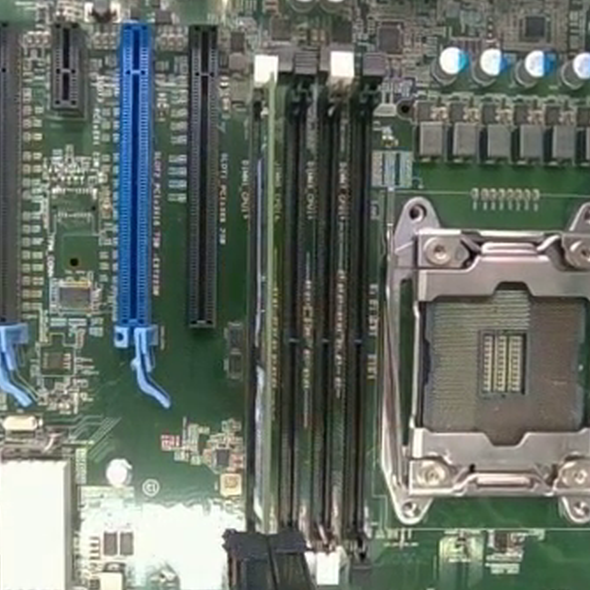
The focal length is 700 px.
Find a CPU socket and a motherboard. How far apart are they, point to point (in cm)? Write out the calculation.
CPU socket: pixel (504, 351), depth ≈ 22.2 cm
Motherboard: pixel (351, 228), depth ≈ 21.9 cm
Difference in the image plane ≈ 6.3 cm
Depth difference = 22.2 - 21.9 = 0.3 cm
Straight-line distance = sqrt(difference in the image plane^2 + depth difference^2) = sqrt(6.3^2 + 0.3^2) = 6.3 cm
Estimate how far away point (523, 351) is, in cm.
22.2
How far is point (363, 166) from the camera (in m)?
0.217
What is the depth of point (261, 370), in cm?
21.7
